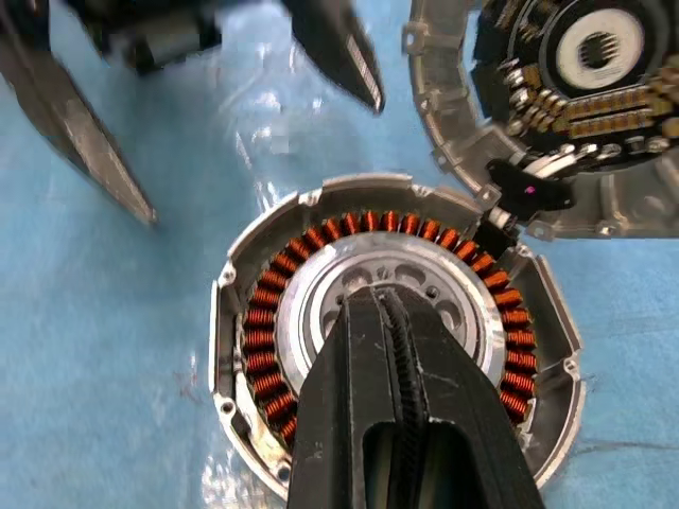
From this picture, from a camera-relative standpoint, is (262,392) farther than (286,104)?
No

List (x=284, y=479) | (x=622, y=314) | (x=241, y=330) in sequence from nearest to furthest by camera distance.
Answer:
(x=284, y=479) → (x=241, y=330) → (x=622, y=314)

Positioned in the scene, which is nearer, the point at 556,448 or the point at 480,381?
the point at 480,381

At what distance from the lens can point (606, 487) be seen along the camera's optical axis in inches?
4.24

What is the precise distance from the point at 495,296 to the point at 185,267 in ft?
0.314

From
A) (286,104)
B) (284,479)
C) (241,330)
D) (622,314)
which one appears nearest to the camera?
(284,479)

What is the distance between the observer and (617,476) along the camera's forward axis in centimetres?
10.9

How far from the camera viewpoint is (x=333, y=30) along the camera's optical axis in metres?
0.120

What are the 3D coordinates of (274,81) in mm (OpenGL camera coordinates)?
(-28, 82, -194)

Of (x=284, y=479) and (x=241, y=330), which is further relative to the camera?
(x=241, y=330)

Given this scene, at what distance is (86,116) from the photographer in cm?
10.9

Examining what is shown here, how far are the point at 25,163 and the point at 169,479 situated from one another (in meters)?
0.132

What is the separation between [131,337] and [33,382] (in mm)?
27

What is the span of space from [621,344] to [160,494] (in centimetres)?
13.8

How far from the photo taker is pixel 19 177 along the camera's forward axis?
15.7 centimetres

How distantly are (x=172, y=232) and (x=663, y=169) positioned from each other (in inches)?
5.47

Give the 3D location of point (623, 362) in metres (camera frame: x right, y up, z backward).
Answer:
(0.087, -0.031, -0.126)

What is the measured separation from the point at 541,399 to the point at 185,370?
95mm

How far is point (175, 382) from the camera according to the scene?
118 millimetres

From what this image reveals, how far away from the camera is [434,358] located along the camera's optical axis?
6.7 cm

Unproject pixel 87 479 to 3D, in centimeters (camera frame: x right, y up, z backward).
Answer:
(-6.2, -5.6, -10.5)

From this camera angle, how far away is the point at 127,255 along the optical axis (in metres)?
0.140

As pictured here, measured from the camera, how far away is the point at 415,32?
10.3 centimetres
